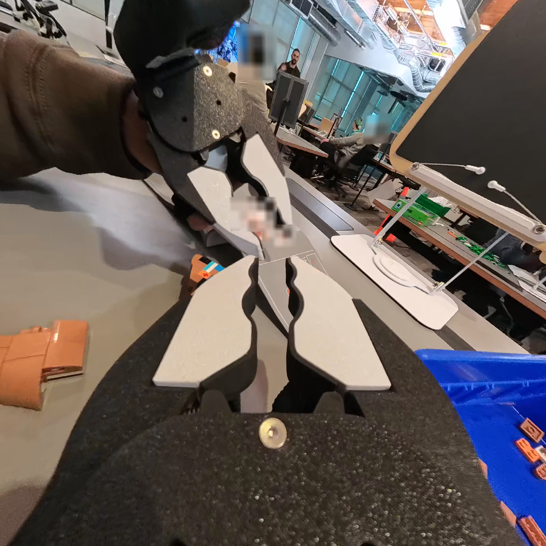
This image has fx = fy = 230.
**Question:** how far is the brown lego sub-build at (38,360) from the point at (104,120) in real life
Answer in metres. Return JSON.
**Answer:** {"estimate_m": 0.186}

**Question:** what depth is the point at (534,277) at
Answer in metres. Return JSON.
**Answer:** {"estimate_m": 1.422}

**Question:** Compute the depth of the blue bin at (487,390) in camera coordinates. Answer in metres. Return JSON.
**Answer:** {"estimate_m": 0.160}

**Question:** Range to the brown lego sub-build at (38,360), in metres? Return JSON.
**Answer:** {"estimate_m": 0.123}

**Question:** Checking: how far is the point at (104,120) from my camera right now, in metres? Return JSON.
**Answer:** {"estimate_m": 0.189}

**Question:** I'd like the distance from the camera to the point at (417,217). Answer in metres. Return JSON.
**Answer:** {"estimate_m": 1.442}

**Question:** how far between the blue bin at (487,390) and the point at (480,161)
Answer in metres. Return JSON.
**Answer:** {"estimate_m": 0.359}

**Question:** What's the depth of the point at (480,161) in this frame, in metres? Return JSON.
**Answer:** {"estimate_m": 0.351}

